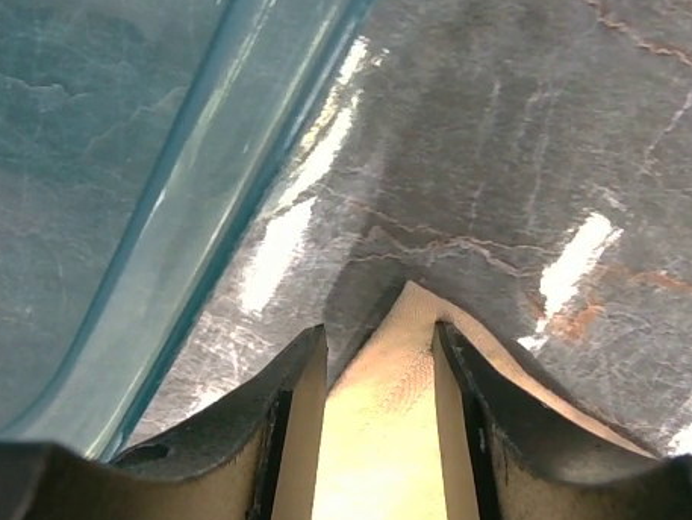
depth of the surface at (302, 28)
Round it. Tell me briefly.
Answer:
5 in from the camera.
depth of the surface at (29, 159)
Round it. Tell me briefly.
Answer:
6 in from the camera.
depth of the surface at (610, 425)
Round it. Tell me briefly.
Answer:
6 in from the camera.
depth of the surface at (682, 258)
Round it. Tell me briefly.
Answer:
5 in from the camera.
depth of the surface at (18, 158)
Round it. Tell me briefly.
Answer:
6 in from the camera.
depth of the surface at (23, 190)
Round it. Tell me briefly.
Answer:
6 in from the camera.
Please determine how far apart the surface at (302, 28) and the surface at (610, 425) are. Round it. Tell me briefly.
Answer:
Approximately 5 in.
